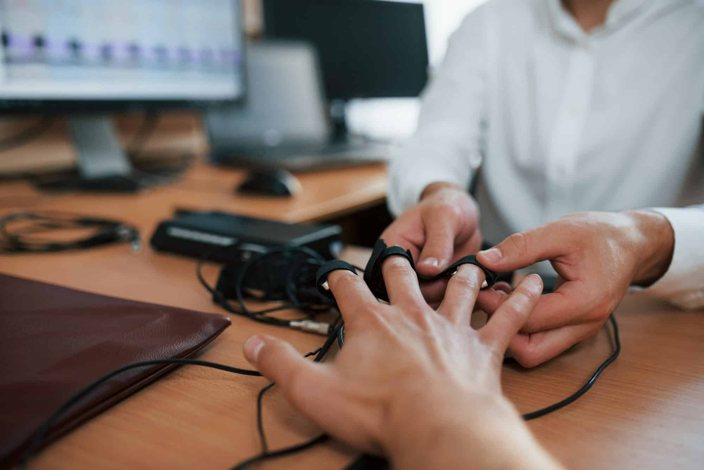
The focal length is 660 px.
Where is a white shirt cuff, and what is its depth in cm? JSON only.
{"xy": [422, 175], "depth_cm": 89.7}
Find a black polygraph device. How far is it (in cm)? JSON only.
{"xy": [240, 236], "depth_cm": 74.8}
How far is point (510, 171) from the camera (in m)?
1.07
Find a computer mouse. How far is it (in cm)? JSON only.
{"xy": [270, 183], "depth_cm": 101.3}
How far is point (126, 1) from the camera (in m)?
1.07
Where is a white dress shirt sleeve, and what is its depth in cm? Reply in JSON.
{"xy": [445, 120], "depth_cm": 103.4}
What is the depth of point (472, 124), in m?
1.06
